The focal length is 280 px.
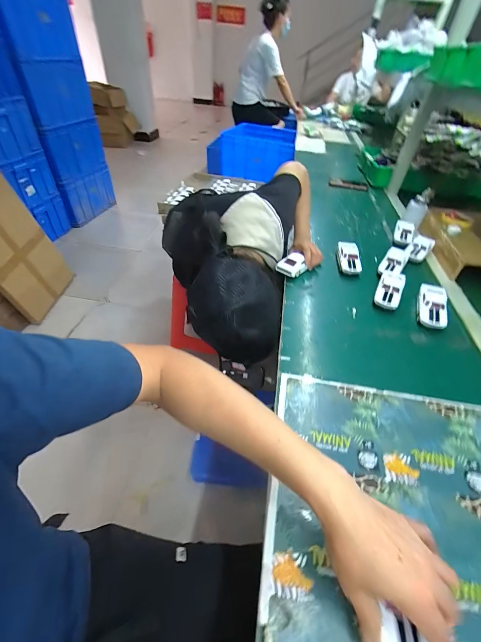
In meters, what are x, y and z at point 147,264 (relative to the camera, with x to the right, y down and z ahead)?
(-0.692, -0.418, 2.104)

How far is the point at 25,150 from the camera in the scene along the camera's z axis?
1.96 meters

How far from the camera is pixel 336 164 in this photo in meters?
1.56

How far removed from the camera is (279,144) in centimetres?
214.3

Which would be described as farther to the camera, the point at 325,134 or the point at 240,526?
the point at 325,134

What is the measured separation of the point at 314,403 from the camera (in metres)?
0.47

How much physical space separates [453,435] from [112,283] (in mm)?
1953

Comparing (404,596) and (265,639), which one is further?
(265,639)

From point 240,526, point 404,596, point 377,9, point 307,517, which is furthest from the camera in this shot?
point 377,9

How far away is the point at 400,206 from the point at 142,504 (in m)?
1.55

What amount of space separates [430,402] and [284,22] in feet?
8.46

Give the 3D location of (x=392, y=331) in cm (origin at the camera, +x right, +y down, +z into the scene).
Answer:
(32.1, 2.3, 59.8)

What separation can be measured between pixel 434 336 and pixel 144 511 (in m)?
1.03

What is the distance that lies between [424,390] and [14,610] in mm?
628

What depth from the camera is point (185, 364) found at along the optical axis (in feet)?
1.11

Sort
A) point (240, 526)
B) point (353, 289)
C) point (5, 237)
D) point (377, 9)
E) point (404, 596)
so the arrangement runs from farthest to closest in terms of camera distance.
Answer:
point (377, 9) > point (5, 237) > point (240, 526) > point (353, 289) > point (404, 596)

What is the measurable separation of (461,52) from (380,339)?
0.75 metres

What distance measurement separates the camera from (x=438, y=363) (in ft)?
1.78

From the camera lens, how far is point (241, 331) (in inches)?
19.60

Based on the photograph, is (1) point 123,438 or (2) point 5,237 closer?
(1) point 123,438

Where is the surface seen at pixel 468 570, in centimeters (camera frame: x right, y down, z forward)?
(25.8, 28.3, 32.0)

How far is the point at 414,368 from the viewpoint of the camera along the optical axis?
0.53 m

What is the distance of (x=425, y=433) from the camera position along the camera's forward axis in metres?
0.43
